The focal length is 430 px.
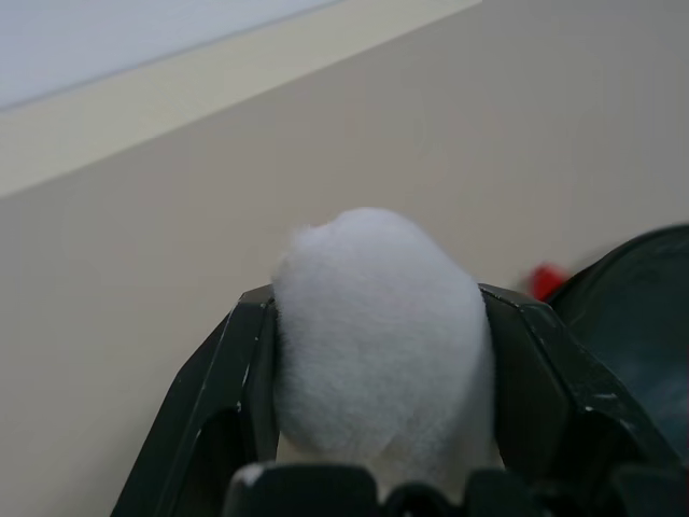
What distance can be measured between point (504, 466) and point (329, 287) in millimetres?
46

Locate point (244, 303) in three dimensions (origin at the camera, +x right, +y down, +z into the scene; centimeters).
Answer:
(-1.8, 0.8, 7.9)

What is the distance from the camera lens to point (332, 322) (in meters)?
0.076

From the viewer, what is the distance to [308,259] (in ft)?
0.262

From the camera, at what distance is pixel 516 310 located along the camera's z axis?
7.7 centimetres

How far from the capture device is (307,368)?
0.246 feet

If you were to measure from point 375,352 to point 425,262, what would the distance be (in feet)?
0.064

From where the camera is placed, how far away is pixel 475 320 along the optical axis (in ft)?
0.261

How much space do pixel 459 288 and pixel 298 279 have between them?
0.031m

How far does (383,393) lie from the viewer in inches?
2.94

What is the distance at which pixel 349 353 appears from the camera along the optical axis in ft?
0.247

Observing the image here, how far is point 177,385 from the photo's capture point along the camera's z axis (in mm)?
65

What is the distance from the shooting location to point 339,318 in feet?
0.250

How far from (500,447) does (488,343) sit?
0.019 meters

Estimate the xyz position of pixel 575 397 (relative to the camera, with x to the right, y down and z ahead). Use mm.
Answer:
(33, 20, 60)

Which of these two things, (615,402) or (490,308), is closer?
(615,402)

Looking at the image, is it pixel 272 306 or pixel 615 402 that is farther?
pixel 272 306

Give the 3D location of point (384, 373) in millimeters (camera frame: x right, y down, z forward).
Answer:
(8, 20, 75)

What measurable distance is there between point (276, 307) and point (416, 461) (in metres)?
0.037

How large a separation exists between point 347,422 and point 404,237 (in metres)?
0.036
